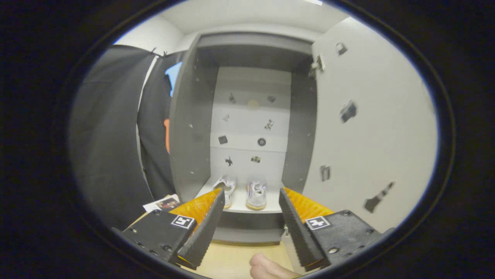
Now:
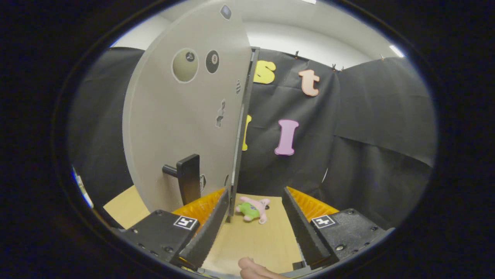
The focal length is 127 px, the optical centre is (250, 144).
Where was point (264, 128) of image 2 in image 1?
hidden
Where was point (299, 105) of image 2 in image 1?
hidden
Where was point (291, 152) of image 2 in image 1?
hidden
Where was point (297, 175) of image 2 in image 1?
hidden
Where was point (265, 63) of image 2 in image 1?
hidden
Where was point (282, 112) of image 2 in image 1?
hidden
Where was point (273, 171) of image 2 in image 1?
hidden
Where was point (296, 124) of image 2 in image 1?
hidden
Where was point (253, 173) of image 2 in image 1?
hidden
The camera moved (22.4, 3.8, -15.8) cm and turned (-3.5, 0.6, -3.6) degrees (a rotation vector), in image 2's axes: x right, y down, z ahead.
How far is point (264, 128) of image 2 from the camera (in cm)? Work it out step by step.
Same point in image 1: hidden, so can't triangulate
Depth ≈ 91.0 cm
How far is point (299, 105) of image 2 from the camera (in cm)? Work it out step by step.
Same point in image 1: hidden, so can't triangulate
Depth ≈ 84.2 cm
